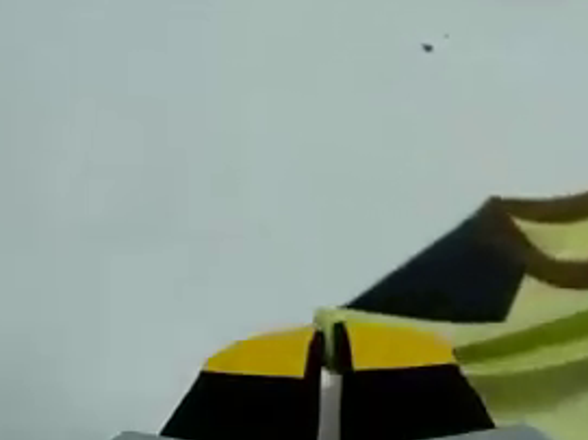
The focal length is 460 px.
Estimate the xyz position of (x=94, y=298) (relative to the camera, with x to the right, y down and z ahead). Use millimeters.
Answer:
(-91, 40, 198)

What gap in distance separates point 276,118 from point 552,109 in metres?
0.218

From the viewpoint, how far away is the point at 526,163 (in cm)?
27.7

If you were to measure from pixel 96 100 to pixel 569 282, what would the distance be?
29.9 cm

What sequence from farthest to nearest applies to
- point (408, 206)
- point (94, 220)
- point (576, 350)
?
1. point (408, 206)
2. point (94, 220)
3. point (576, 350)

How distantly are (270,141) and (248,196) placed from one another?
4.0cm

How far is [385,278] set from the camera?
0.727 ft

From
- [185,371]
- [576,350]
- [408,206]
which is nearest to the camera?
[576,350]

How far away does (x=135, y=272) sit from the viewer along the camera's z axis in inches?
8.21

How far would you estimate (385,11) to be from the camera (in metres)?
0.358

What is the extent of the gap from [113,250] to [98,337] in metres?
0.045

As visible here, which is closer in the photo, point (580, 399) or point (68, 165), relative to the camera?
point (580, 399)

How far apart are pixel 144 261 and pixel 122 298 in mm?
22

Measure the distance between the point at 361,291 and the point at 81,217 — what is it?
0.469ft

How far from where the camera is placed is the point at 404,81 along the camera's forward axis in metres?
0.307

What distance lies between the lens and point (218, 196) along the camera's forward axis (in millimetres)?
237

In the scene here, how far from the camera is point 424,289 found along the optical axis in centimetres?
21.8

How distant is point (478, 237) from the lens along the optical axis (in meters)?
0.236

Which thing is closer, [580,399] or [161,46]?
[580,399]

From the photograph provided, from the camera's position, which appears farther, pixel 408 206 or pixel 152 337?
pixel 408 206

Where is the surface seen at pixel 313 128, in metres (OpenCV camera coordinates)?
(0.012, -0.054, 0.272)

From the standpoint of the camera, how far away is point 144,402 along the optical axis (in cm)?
17.7

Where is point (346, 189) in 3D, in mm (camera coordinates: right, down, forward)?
(28, -16, 251)
